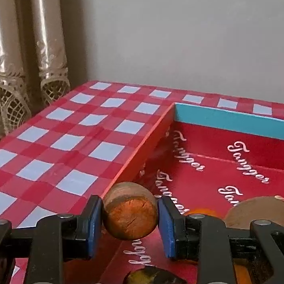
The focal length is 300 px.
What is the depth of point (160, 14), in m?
0.52
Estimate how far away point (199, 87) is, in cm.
54.6
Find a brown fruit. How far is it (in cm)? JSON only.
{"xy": [262, 210], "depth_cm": 16.2}
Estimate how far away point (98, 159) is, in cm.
32.4
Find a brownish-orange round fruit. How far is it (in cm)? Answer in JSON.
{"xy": [129, 210], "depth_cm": 13.4}
